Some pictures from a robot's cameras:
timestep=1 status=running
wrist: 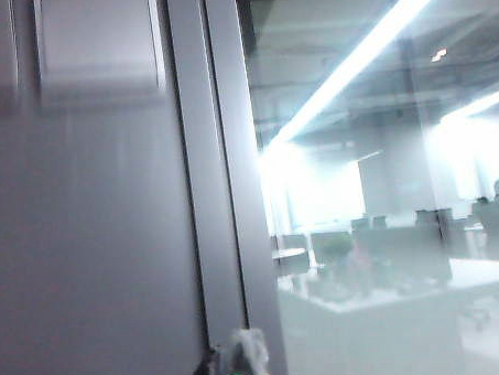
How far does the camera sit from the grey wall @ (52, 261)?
34.9 centimeters
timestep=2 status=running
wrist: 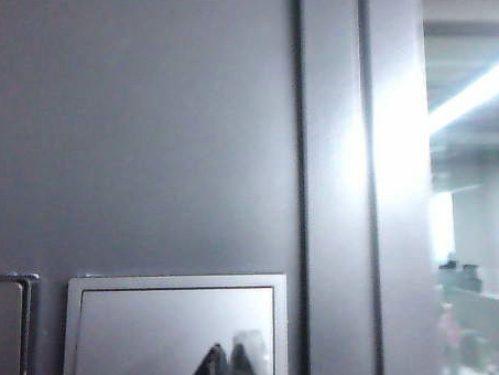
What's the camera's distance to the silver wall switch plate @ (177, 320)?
19.8 centimeters
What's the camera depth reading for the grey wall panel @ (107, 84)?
21.6 centimeters
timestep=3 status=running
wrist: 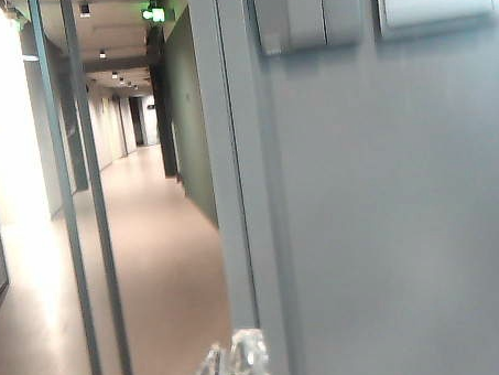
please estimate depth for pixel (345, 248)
42.0 centimeters
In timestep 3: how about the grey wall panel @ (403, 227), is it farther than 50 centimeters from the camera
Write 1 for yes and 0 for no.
0
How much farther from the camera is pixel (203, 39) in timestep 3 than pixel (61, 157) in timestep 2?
20.9 centimeters
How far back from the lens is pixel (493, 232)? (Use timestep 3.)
37.5 centimeters
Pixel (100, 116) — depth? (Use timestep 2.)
21.4 centimeters
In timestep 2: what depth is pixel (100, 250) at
20.5 centimeters
